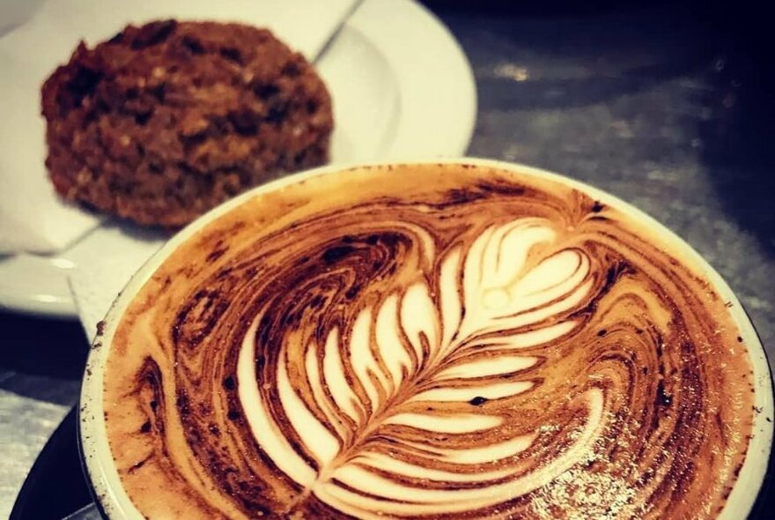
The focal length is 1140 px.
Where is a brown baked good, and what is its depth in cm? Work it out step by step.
Pixel: (181, 118)
Endpoints: (47, 139), (329, 97)
Size in the image = √((329 - 47)² + (139 - 97)²) = 285 px
True size ≈ 7.2 cm
Depth = focal length × true size / size in the image = 1140 × 7.2 / 285 = 28.8 cm
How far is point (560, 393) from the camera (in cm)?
20.5
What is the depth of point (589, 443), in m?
0.198
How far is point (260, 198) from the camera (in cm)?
23.8
